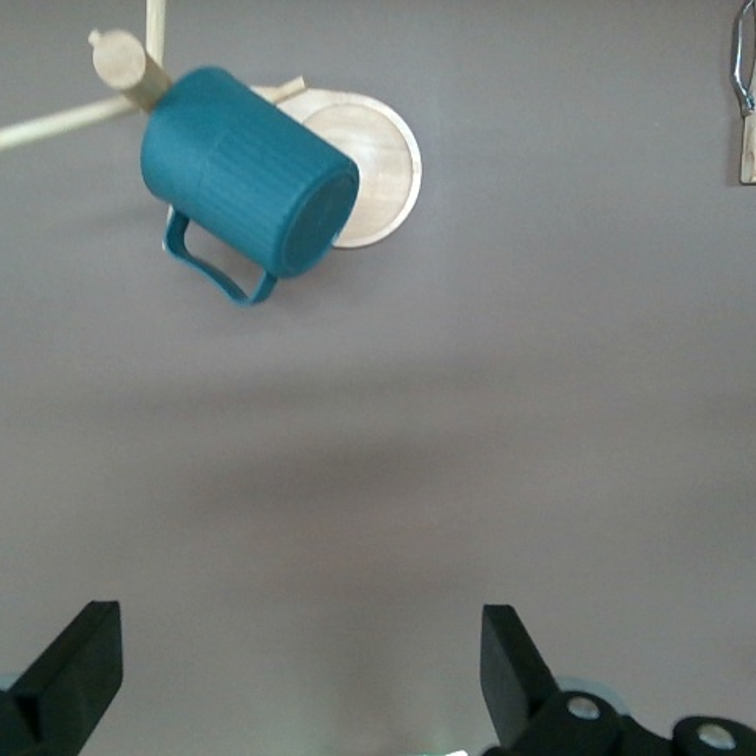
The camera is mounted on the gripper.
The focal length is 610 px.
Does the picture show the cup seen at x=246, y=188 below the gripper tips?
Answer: no
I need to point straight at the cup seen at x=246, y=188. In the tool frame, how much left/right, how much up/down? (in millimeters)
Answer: left 39 mm, then up 148 mm
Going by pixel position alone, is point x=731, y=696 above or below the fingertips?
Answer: below
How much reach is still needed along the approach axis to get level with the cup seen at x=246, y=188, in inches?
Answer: 6.2 in
